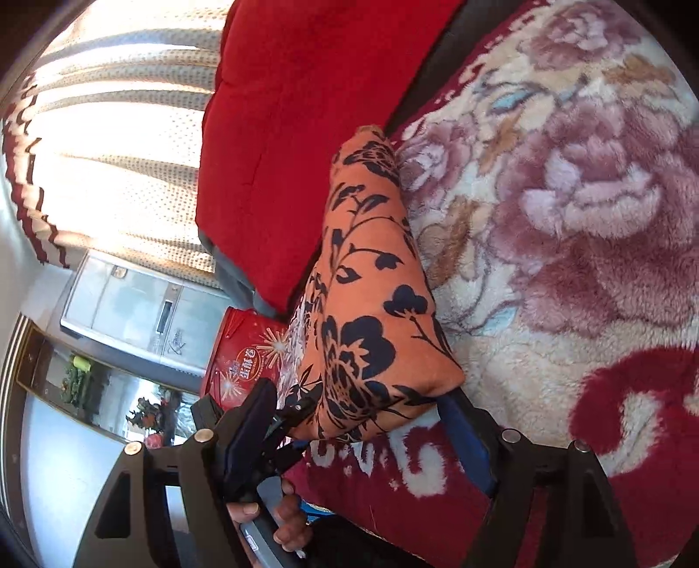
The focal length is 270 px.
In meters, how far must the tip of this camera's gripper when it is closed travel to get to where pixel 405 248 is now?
0.07

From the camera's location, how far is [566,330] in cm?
8.6

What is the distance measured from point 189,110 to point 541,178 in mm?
974

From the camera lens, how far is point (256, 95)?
391 mm

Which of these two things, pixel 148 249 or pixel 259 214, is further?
pixel 148 249

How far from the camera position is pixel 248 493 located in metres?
0.15

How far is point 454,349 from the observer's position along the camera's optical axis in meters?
0.15

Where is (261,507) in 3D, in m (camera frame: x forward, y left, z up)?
(0.153, 0.070, -0.151)

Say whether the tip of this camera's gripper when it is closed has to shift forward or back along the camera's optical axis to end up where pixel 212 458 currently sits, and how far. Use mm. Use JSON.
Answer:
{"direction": "back", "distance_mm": 63}

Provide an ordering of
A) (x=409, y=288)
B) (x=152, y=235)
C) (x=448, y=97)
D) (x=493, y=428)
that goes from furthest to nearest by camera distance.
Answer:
(x=152, y=235) > (x=448, y=97) > (x=409, y=288) > (x=493, y=428)

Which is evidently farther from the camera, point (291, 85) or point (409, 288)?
point (291, 85)

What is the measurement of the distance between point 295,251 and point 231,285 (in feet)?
1.97

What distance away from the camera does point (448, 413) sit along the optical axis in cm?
9.7

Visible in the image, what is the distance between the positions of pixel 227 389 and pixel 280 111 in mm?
660

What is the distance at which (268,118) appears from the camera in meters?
0.42

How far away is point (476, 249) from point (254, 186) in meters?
0.58

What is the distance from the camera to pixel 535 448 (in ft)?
0.20

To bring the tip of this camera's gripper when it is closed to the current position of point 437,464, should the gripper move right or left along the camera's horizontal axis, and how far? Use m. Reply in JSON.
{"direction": "right", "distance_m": 0.050}

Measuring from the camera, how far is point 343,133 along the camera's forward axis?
38.0 centimetres

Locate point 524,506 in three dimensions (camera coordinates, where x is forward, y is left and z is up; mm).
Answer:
(42, -42, -49)

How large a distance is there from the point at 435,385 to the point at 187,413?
6.013 feet

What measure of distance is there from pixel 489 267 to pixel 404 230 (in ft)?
0.18

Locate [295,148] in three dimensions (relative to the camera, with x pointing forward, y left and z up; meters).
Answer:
(0.446, 0.114, 0.309)

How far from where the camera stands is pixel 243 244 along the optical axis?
73.2 centimetres

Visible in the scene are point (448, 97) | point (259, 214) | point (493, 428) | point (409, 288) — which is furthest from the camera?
point (259, 214)

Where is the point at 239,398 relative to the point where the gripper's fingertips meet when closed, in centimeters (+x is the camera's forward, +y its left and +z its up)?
(50.5, 30.3, -20.0)

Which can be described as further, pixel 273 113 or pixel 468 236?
pixel 273 113
